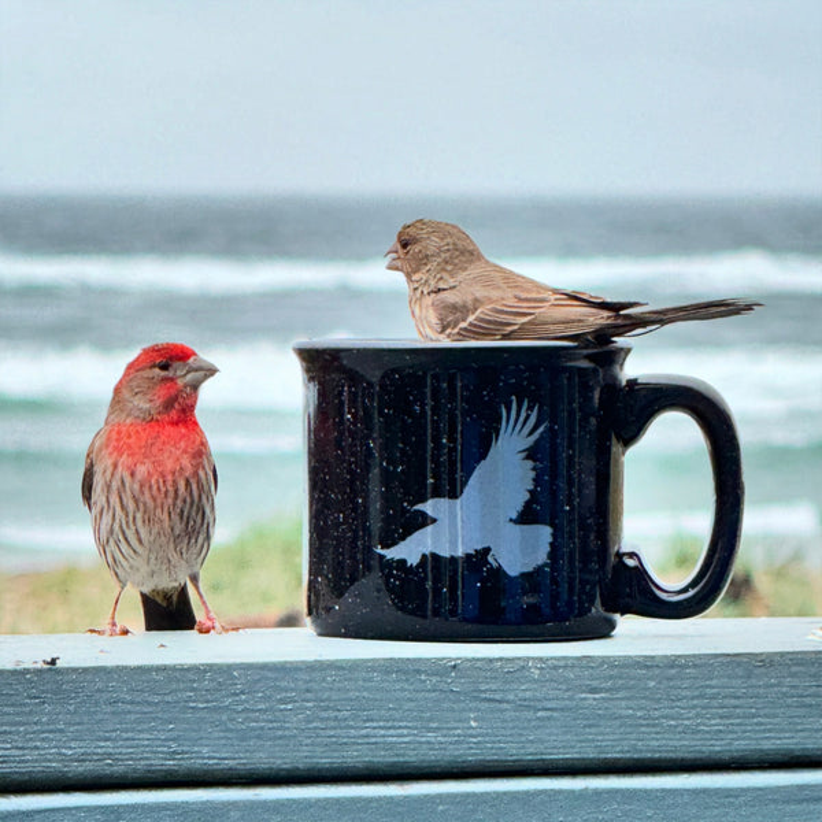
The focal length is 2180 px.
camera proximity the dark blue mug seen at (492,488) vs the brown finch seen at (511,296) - The dark blue mug
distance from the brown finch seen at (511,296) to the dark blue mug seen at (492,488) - 8.3 inches
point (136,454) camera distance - 29.0 inches
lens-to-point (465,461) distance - 20.5 inches
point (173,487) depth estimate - 28.8 inches
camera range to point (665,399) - 21.5 inches
